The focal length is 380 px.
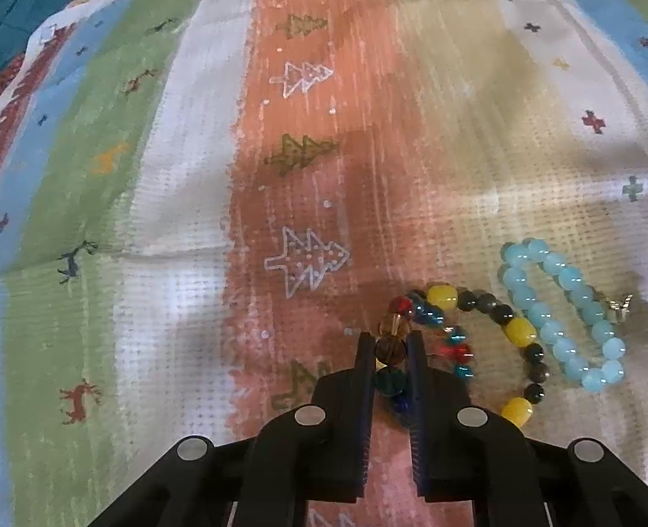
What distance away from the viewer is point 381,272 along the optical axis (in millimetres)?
179

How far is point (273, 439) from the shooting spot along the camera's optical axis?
67 mm

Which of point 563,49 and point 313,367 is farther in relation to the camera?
point 563,49

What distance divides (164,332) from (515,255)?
178 millimetres

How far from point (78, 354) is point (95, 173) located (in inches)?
4.90

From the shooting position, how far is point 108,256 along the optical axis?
0.196 meters

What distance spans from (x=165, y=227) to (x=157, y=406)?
96mm

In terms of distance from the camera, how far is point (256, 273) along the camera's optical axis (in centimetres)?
18.6

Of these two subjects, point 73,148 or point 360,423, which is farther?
point 73,148

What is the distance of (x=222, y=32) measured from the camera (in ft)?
0.881

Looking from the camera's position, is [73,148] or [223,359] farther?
[73,148]

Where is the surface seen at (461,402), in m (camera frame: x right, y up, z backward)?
(0.031, -0.032, -0.079)

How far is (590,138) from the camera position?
0.183 m

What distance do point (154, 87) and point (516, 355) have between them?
303mm

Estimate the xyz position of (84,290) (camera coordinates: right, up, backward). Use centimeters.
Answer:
(-14.2, -1.6, -19.1)

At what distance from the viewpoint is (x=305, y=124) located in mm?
218

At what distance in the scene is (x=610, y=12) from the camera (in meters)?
0.245

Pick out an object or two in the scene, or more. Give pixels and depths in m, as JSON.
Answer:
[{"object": "striped cloth", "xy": [321, 105], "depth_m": 0.223}]
